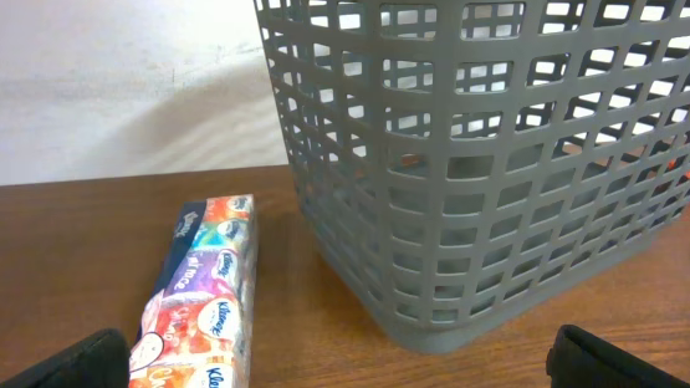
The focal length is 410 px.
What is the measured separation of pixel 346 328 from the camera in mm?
328

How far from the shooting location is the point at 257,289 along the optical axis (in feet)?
1.232

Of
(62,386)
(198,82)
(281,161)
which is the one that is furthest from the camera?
(281,161)

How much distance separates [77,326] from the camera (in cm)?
34.0

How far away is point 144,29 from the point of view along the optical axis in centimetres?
52.6

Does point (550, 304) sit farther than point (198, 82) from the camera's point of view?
No

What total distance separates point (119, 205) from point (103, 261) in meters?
0.129

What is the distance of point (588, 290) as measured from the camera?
14.11 inches

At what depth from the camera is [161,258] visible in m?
0.423

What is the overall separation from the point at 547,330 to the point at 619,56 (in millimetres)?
215

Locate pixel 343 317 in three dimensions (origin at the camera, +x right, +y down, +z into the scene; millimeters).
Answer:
(-1, 105, 339)

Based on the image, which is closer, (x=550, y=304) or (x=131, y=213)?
(x=550, y=304)

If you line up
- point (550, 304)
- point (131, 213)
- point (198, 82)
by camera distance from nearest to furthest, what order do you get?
point (550, 304), point (131, 213), point (198, 82)

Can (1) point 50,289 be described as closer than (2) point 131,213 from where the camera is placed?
Yes

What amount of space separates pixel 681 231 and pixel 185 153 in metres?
0.646

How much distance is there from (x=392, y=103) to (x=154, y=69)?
469 mm

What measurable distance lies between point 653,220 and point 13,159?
797 millimetres

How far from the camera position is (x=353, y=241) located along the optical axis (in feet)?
0.969

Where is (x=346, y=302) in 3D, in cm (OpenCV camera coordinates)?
(0.1, 9.7, 35.6)

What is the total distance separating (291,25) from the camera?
24.6 centimetres

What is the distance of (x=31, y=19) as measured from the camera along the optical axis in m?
0.507

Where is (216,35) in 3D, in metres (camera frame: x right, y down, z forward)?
(-0.168, -0.207, 0.538)

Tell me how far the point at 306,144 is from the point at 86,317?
9.61 inches
